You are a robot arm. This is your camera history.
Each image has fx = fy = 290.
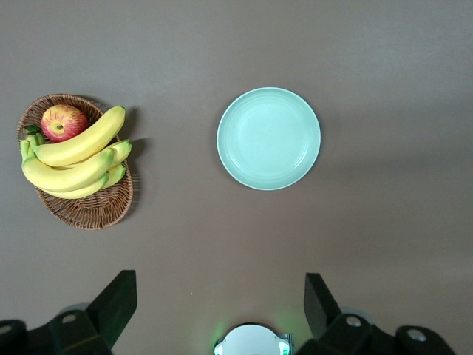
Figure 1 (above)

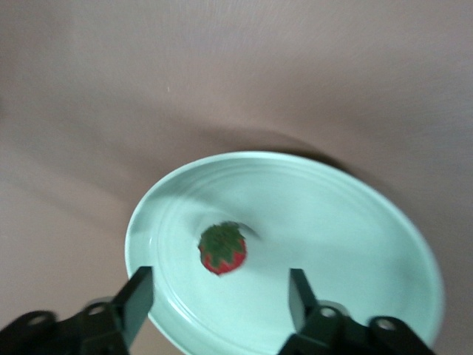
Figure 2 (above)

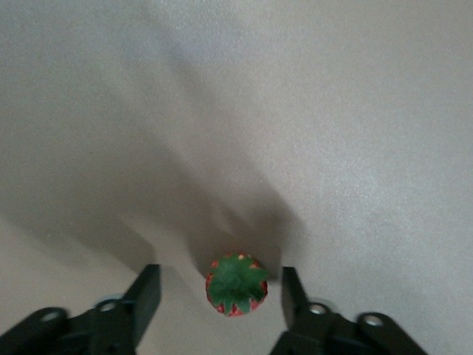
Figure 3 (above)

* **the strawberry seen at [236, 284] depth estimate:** 14.9 centimetres
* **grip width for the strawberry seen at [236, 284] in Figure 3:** 3.2 centimetres
